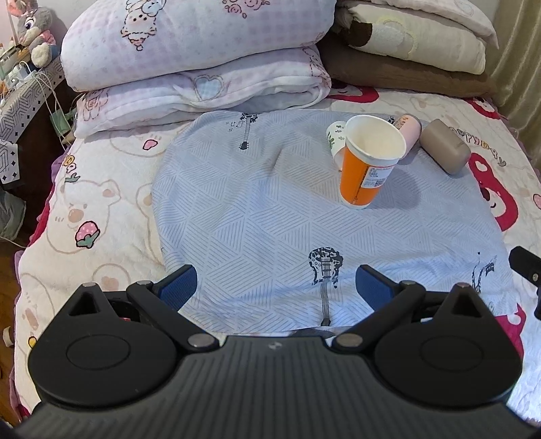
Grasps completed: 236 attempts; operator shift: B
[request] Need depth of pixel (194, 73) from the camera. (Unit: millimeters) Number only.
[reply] 495
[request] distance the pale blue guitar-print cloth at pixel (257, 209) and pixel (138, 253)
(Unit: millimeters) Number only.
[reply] 218
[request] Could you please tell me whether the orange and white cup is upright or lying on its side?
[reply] Upright
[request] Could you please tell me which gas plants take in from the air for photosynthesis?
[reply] Carbon dioxide
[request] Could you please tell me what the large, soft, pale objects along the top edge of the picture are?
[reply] Pillows
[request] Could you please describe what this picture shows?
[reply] A black gripper reaches over a bed with patterned bedding, where several cups rest on a pale blue cloth with pillows behind them.
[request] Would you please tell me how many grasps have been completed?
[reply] 236 grasp attempts have been completed.
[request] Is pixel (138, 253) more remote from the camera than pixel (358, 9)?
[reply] no
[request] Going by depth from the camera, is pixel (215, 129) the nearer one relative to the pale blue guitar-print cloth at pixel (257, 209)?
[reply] no
